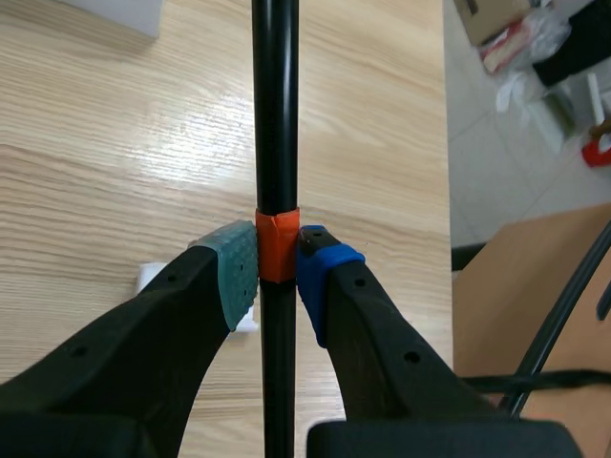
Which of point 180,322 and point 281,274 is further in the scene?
point 281,274

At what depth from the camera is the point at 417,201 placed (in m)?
0.388

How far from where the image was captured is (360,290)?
0.278 ft

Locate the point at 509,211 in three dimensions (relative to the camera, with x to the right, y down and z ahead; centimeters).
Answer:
(63.3, -5.1, 118.9)

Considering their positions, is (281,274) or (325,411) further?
(325,411)

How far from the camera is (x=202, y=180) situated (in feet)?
0.967

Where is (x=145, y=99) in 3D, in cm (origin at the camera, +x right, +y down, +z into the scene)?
(-12.8, -9.8, 28.5)

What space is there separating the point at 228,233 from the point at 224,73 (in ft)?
0.823

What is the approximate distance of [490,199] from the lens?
116.3 cm

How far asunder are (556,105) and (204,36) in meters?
1.135

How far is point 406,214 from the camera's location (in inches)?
14.90

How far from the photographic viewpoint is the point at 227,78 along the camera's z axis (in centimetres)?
31.8

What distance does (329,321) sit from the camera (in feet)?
0.322

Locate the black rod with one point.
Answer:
[275, 114]

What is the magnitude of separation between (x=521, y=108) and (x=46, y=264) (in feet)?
4.285

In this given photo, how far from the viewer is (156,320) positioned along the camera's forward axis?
73 millimetres

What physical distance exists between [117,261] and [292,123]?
206 mm

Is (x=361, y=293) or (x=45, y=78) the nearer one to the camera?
(x=361, y=293)
